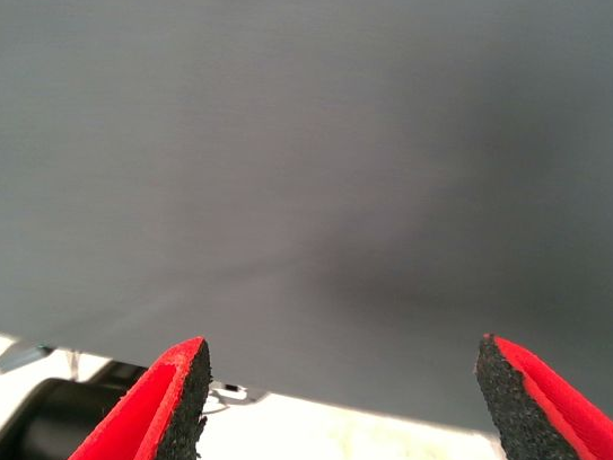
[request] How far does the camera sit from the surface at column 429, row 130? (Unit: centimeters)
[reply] Estimated at 15.2 cm.
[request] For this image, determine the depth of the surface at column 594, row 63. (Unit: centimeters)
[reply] 13.9 cm, roughly.
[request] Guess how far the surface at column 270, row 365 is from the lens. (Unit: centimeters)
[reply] Roughly 20.3 cm.
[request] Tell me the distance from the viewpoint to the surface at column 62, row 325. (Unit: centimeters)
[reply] It's about 20.6 cm away.
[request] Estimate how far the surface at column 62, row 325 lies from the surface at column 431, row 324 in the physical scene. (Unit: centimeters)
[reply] 17.2 cm
